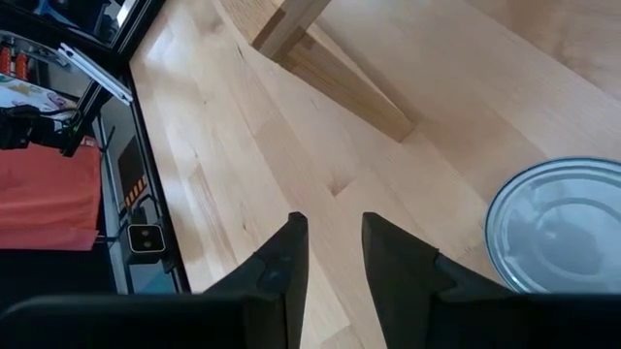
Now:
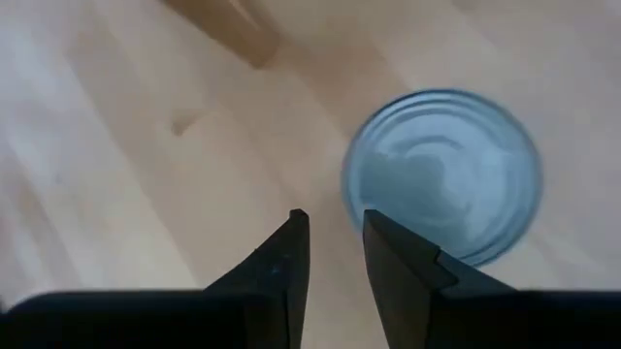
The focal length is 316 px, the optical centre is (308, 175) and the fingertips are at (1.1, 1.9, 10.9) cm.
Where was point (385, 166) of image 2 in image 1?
[526, 224]
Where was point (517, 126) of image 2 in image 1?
out of view
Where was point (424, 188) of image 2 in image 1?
[572, 245]
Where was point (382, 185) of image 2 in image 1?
[525, 241]
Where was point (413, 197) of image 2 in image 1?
[559, 253]
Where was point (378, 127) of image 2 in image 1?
[516, 190]
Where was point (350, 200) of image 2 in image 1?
[493, 253]
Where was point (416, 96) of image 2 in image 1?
[552, 163]
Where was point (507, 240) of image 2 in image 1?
out of view
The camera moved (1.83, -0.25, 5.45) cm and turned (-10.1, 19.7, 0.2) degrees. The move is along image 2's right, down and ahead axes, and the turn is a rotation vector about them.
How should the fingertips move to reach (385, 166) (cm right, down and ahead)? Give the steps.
Same point in image 1: (526, 224)
Lens distortion: small
Without the rotation = (526, 224) rotated by (10.1, -19.7, -0.2) degrees = (391, 164)
Shift in x = 391 - 385 = 6 px, too small to triangulate
Estimated depth ≈ 15.6 cm
Right of the camera = (x - centre x) · depth / focal length = (385 - 308) · 15.6 / 316 = 3.8 cm
Down from the camera = (y - centre y) · depth / focal length = (166 - 175) · 15.6 / 316 = -0.4 cm
From the fingertips = (right, down, depth) - fingertips = (3.8, -0.4, 15.6) - (1.1, 1.9, 10.9) = (2.7, -2.3, 4.7) cm
Between the fingers? no
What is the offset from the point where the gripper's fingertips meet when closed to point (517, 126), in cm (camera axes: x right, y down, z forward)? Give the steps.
Same point in image 1: out of view, so can't triangulate
Estimated depth ≈ 13.7 cm
Right of the camera = (x - centre x) · depth / focal length = (517 - 308) · 13.7 / 316 = 9.1 cm
Down from the camera = (y - centre y) · depth / focal length = (126 - 175) · 13.7 / 316 = -2.1 cm
From the fingertips = (right, down, depth) - fingertips = (9.1, -2.1, 13.7) - (1.1, 1.9, 10.9) = (8.0, -4.0, 2.8) cm
Between the fingers? no
